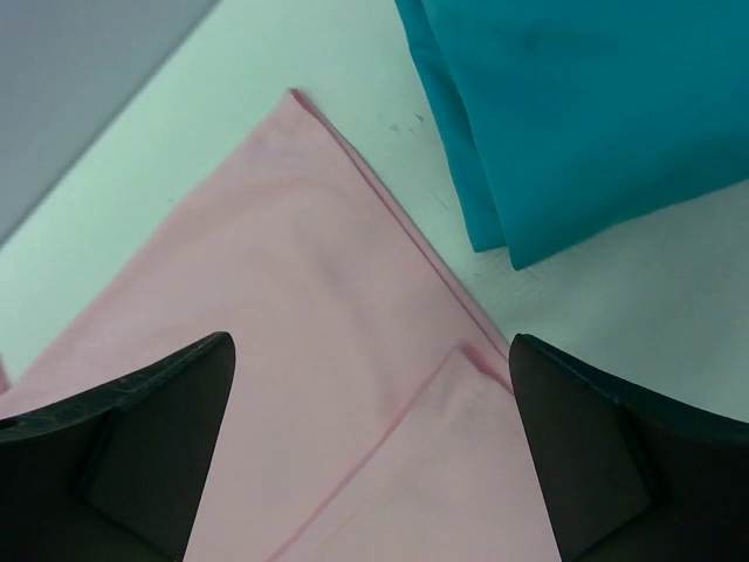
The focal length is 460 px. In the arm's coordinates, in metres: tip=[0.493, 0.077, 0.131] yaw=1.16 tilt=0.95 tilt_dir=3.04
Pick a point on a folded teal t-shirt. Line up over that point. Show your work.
Folded teal t-shirt: pixel (585, 107)
Going straight down, the gripper lands at: (452, 314)
Gap right in the image ≈ 0.069 m
Gap up in the image ≈ 0.094 m
Image right, in the arm's axes = (cos(yaw), sin(yaw)) = (cos(1.16), sin(1.16)) = (0.399, 0.917)
Image up, in the arm's axes = (-sin(yaw), cos(yaw)) = (-0.917, 0.399)
Move = gap right * image right + gap up * image up = 0.069 * (0.399, 0.917) + 0.094 * (-0.917, 0.399) = (-0.059, 0.101) m
Target = tip + move = (0.493, 0.077) + (-0.059, 0.101) = (0.434, 0.178) m
Distance to move = sqrt((-0.059)^2 + 0.101^2) = 0.117 m
Already lined up (within 0.02 m)? 0.117 >= 0.02, so no
